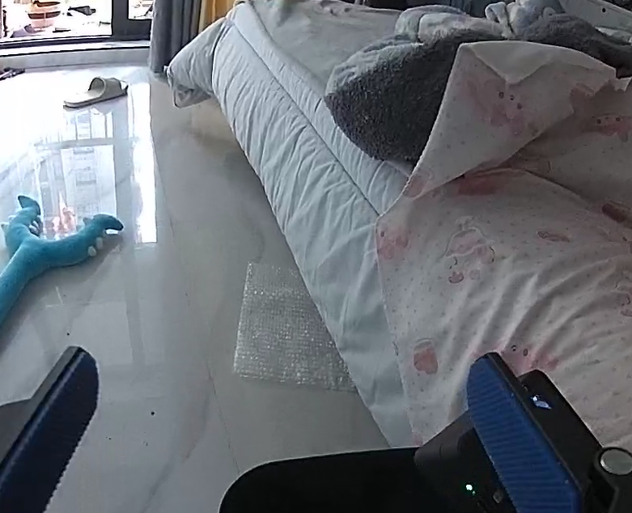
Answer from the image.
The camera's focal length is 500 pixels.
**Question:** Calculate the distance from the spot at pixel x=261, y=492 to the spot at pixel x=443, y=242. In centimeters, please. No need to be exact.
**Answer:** As the crow flies, the spot at pixel x=261, y=492 to the spot at pixel x=443, y=242 is 26 centimeters.

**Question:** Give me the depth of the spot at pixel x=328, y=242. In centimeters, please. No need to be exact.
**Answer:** In this image, the depth of the spot at pixel x=328, y=242 is roughly 60 centimeters.

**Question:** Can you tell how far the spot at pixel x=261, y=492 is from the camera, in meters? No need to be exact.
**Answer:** The distance between the lens and the spot at pixel x=261, y=492 is 0.35 meters.

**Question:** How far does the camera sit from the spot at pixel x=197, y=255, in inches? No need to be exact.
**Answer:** From where the picture was taken, the spot at pixel x=197, y=255 is about 39 inches away.

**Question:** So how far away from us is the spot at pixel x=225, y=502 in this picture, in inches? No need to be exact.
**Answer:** From the viewpoint of this photo, the spot at pixel x=225, y=502 is 13 inches away.

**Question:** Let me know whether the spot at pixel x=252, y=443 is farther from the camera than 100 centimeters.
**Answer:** no

